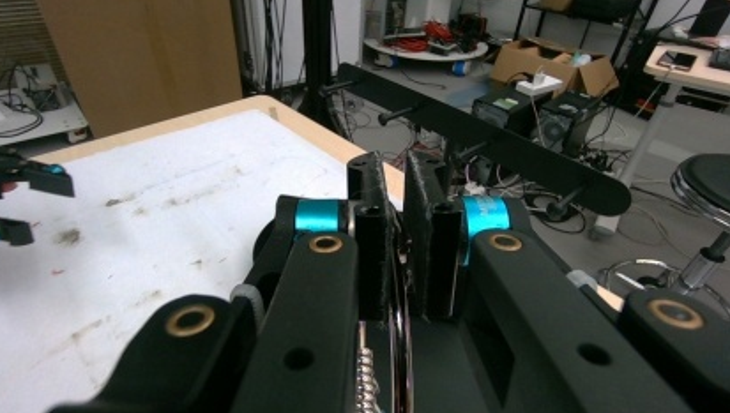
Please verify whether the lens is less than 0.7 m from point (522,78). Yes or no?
no
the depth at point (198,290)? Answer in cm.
37.5 cm.
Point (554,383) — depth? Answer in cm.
It's 4.9 cm away.
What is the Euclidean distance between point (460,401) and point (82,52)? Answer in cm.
The distance is about 188.7 cm.
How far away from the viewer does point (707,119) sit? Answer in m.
Point (707,119) sits about 1.373 m away.
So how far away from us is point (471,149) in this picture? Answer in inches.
9.8 in or so.
